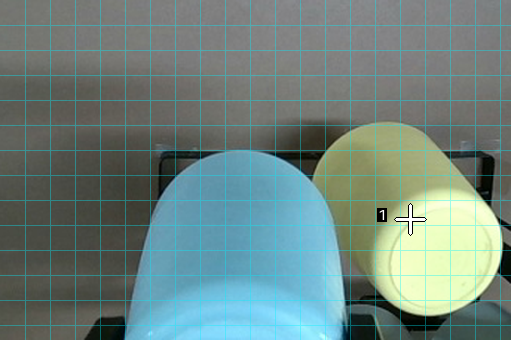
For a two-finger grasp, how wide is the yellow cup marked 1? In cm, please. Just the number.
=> 6.1
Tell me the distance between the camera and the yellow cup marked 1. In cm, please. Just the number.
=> 23.0
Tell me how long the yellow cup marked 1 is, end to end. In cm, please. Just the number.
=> 10.1
